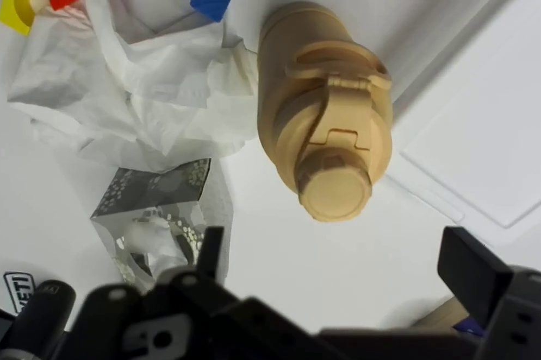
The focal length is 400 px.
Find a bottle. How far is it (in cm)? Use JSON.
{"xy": [326, 108], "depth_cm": 20.9}
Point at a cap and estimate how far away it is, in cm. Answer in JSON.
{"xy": [337, 194], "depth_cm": 21.3}
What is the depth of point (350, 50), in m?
0.248
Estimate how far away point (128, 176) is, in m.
0.436
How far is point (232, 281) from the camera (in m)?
0.616
